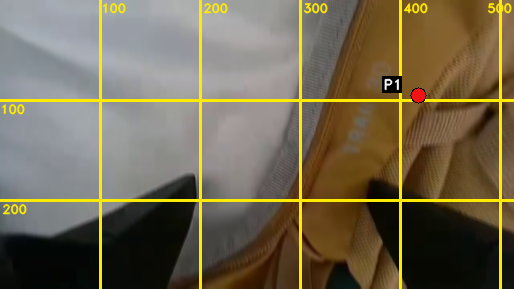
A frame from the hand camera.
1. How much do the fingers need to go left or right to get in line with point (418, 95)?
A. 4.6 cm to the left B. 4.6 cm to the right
B
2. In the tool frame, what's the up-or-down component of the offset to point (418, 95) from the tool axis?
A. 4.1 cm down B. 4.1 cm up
B
